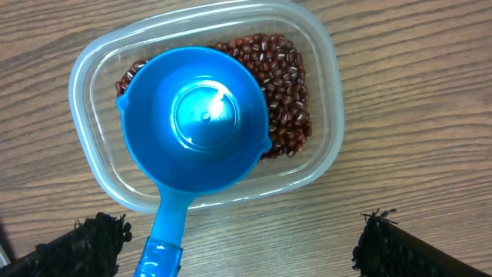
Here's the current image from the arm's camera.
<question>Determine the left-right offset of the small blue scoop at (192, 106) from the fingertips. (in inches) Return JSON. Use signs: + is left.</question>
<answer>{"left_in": 1.5}</answer>
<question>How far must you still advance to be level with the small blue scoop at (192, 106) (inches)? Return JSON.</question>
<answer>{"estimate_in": 4.0}</answer>
